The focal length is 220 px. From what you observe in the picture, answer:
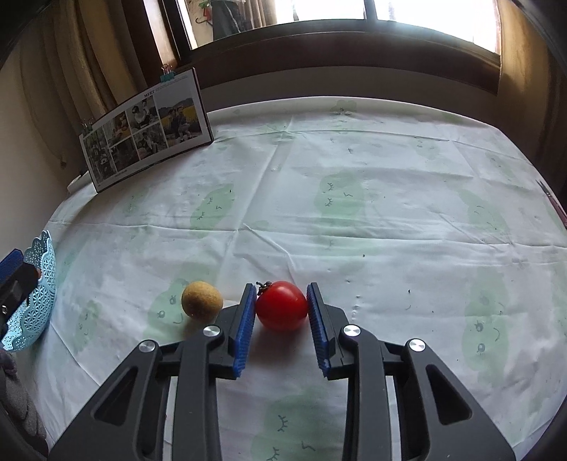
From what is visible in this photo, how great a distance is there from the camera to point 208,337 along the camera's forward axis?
0.073 metres

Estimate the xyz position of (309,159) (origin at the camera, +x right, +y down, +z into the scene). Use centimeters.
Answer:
(3.2, -8.5, 23.9)

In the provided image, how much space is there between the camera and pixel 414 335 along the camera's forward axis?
3.98 inches

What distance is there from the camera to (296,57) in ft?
1.602

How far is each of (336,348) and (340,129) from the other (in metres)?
0.291

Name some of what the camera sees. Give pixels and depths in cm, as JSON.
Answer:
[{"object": "round brown fruit", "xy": [201, 300], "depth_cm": 12.3}, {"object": "red tomato", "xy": [281, 306], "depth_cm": 11.0}, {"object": "white tablecloth", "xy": [354, 248], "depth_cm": 15.1}]

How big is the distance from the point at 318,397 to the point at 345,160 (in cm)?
22.3

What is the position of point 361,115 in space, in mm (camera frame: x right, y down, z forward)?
(133, -196, 304)

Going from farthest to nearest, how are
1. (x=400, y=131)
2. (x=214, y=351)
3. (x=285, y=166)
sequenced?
(x=400, y=131) > (x=285, y=166) > (x=214, y=351)

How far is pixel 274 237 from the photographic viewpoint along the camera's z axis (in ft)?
0.563

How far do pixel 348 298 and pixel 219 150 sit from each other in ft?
0.906

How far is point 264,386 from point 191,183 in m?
0.240

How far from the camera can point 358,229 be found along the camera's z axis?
161 mm

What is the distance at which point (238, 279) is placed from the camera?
0.152 metres

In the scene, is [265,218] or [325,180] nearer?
[265,218]

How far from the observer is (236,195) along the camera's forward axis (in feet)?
0.716

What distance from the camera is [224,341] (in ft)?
0.247

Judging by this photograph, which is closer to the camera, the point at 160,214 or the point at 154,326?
the point at 154,326
